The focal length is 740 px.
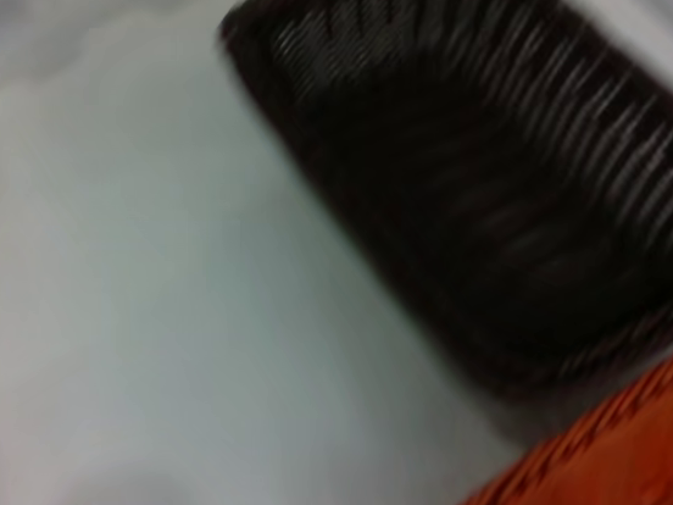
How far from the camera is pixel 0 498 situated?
14.34 inches

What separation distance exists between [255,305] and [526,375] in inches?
6.82

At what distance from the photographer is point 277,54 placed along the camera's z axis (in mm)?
456

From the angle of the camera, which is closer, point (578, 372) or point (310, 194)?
point (578, 372)

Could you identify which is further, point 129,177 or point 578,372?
point 129,177

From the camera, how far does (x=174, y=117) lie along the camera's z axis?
1.661 feet

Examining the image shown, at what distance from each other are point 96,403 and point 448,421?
0.610 ft

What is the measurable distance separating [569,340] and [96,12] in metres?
0.41

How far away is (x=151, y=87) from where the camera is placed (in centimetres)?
52.1

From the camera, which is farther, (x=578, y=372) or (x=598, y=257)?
(x=598, y=257)

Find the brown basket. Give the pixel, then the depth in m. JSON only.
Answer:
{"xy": [506, 182], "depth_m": 0.482}

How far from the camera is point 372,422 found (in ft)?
1.29

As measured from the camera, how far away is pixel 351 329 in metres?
0.42

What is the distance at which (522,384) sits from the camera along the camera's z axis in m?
0.31

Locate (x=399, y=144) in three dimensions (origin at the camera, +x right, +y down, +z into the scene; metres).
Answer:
(0.042, -0.073, 0.496)

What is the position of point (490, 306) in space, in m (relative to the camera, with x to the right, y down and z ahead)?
(0.090, 0.032, 0.431)

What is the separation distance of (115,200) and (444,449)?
250 mm

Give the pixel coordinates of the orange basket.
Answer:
(617, 462)

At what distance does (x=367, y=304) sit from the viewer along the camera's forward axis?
43.3 centimetres
